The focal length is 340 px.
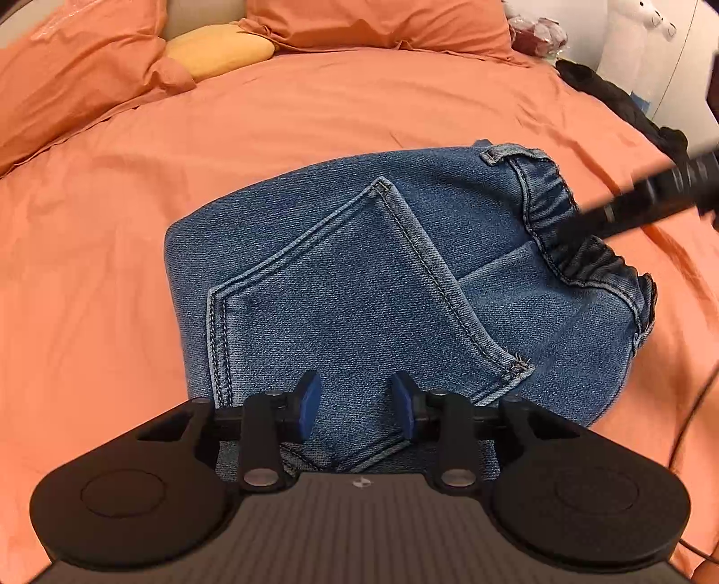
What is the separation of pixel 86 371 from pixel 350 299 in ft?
0.673

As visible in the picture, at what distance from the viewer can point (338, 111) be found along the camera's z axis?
0.364 m

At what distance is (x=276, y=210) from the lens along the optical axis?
0.153 meters

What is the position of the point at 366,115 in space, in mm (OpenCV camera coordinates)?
(3, -222, 359)

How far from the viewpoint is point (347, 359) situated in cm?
13.7

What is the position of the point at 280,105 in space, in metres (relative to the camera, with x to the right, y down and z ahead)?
(-0.110, -0.254, 0.374)

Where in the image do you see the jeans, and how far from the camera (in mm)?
(342,269), 146 mm

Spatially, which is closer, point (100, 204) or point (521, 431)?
point (521, 431)

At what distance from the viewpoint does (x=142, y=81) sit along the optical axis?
39.4cm

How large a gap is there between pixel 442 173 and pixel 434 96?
0.333 metres

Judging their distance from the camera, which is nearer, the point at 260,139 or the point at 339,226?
the point at 339,226

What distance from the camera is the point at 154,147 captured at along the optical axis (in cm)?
32.1

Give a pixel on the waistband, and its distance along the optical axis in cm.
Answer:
(553,219), 16.5 cm

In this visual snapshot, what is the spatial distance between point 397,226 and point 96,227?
30.4 centimetres

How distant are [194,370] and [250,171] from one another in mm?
228

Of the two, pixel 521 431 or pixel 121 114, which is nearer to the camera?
pixel 521 431

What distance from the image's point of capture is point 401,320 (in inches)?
5.68

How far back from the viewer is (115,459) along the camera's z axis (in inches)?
2.05

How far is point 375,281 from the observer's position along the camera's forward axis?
146 mm
